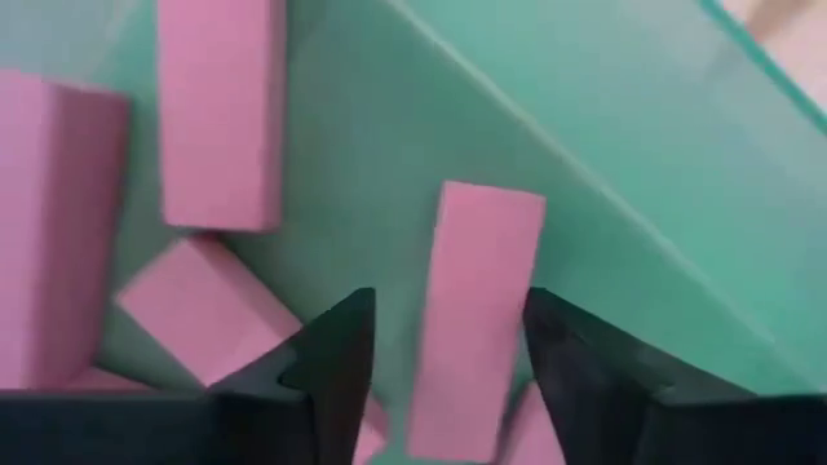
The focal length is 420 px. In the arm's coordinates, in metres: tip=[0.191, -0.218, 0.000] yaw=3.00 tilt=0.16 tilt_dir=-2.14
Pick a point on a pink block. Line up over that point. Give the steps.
Pink block: pixel (472, 317)
Where the gripper would land: (454, 309)
Gap right in the image ≈ 0.003 m
Gap up in the image ≈ 0.002 m
Image right, in the arm's axes = (cos(yaw), sin(yaw)) = (cos(3.00), sin(3.00)) = (-0.990, 0.141)
Image up, in the arm's axes = (-sin(yaw), cos(yaw)) = (-0.141, -0.990)
Move = gap right × image right + gap up × image up = 0.003 × (-0.990, 0.141) + 0.002 × (-0.141, -0.990) = (-0.003, -0.002) m
Goal = tip + move = (0.191, -0.218) + (-0.003, -0.002) = (0.188, -0.220) m
Length of the move = √((-0.003)² + (-0.002)²) = 0.004 m
Lined up before moving (within 0.02 m)? 0.004 < 0.02, so yes
